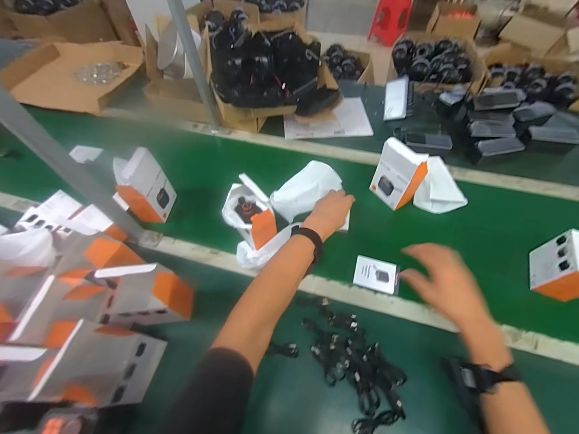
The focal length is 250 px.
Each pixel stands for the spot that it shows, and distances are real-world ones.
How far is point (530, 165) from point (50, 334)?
3.922 feet

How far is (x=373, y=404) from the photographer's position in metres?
0.428

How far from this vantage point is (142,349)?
40.1cm

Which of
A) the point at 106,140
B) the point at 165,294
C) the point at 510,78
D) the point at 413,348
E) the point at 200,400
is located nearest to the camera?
the point at 200,400

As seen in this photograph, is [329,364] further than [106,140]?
No

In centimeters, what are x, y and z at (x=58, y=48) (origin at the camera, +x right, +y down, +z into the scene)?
(-101.6, -74.2, 109.0)

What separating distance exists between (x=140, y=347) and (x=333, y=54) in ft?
6.949

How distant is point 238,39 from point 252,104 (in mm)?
267

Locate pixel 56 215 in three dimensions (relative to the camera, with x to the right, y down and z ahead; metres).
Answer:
(-0.543, -0.003, 0.578)

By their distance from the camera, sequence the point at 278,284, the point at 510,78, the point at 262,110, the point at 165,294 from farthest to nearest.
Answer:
the point at 510,78
the point at 262,110
the point at 165,294
the point at 278,284

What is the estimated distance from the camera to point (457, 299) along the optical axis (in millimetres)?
402

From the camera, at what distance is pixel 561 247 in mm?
505

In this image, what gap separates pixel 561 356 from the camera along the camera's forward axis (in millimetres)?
468

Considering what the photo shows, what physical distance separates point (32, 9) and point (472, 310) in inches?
118.02

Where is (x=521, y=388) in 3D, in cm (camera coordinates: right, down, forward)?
(31.6, 23.5, 33.8)

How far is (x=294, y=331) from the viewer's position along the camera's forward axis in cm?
48.7

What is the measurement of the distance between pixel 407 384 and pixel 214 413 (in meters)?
0.342

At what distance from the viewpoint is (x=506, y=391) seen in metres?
0.344

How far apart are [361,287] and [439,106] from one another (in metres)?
0.708

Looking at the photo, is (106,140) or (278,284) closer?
(278,284)

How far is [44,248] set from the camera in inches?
19.54

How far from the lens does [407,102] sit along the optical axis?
79.1cm

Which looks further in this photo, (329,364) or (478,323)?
(329,364)
